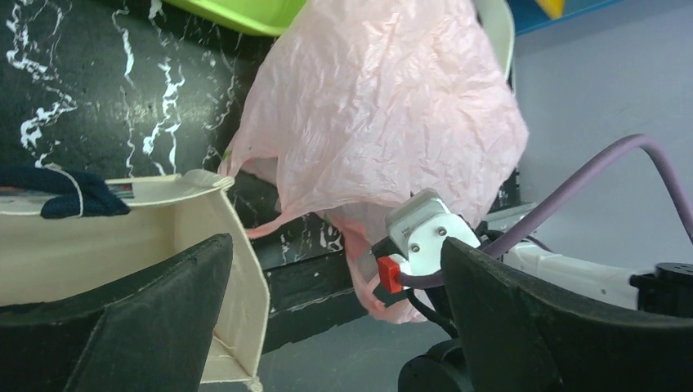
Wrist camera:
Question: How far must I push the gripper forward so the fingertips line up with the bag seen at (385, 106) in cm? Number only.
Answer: 22.2

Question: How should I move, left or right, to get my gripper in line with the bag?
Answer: right

